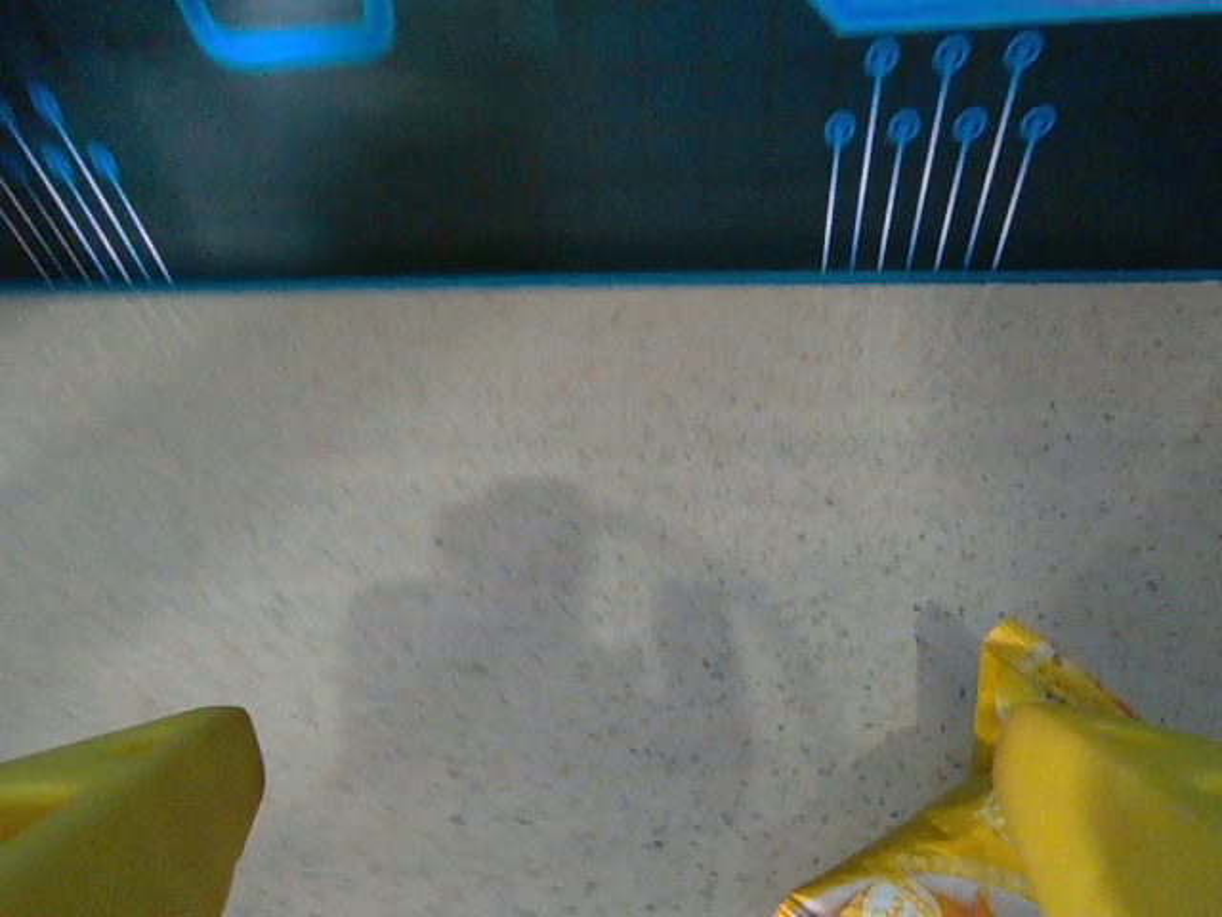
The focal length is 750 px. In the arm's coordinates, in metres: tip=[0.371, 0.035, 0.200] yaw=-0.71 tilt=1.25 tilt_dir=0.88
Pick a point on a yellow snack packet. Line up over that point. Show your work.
Yellow snack packet: at (955, 860)
Going straight down, the gripper lands: below the picture
Gap right in the picture ≈ 0.080 m
Gap up in the picture ≈ 0.025 m
Picture right, in the arm's axes = (cos(yaw), sin(yaw)) = (cos(-0.71), sin(-0.71)) = (0.758, -0.652)
Picture up, in the arm's axes = (-sin(yaw), cos(yaw)) = (0.652, 0.758)
Move = gap right · picture right + gap up · picture up = 0.080 · (0.758, -0.652) + 0.025 · (0.652, 0.758) = (0.077, -0.033) m
Target = tip + move = (0.371, 0.035) + (0.077, -0.033) = (0.448, 0.002) m
Distance to move = √(0.077² + (-0.033)²) = 0.084 m
Already lined up (within 0.02 m)? 0.084 ≥ 0.02, so no
